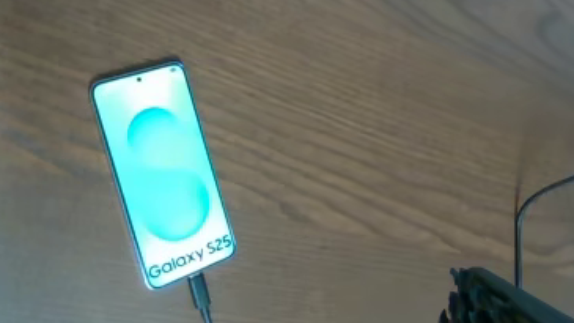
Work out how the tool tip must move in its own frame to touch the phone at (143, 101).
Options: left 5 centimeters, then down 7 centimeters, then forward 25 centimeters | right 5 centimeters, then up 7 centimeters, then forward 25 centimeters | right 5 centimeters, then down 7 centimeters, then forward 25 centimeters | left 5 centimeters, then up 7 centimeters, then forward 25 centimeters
left 5 centimeters, then down 7 centimeters, then forward 25 centimeters
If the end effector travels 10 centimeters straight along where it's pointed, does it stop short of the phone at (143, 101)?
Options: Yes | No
Yes
